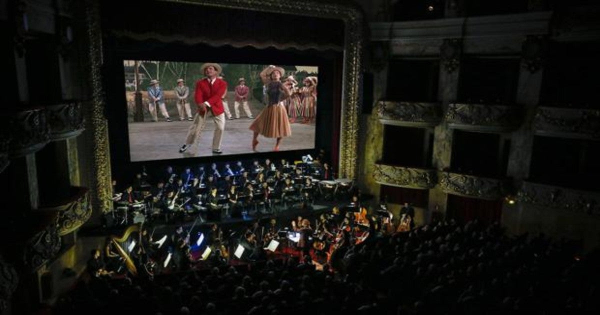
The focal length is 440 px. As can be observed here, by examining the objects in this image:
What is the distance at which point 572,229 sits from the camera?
1655 cm

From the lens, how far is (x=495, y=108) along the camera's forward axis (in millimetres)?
17328

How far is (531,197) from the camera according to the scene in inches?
675

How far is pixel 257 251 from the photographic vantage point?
14.4m

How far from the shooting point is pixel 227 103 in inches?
813

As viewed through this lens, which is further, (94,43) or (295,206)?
(295,206)

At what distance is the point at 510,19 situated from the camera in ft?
56.3

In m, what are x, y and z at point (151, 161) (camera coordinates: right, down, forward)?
(-6.45, 0.18, 19.08)

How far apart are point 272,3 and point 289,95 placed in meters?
5.16

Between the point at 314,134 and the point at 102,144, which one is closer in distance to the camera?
the point at 102,144

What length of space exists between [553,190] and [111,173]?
1728cm

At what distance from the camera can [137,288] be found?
10.1 m

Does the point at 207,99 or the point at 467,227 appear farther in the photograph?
the point at 207,99

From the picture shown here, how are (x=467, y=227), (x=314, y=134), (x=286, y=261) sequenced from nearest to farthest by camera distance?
(x=286, y=261)
(x=467, y=227)
(x=314, y=134)

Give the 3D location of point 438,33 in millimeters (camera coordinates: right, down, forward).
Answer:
(6000, -5351, 19016)

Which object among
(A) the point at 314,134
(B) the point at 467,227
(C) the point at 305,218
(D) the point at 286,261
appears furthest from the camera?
(A) the point at 314,134

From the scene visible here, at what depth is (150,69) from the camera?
60.5 feet

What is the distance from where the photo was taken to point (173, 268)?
46.3ft

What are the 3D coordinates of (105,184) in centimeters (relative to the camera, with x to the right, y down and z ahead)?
(-704, 97, 1595)

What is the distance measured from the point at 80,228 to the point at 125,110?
17.6 feet

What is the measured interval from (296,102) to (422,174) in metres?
7.25

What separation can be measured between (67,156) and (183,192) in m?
4.13

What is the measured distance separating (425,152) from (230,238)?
1051cm
